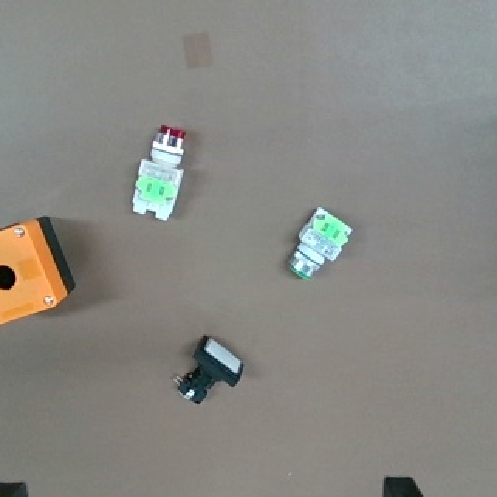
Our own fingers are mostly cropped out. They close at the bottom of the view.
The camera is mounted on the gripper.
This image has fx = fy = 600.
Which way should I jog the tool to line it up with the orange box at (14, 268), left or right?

left

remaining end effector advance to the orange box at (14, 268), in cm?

35.8

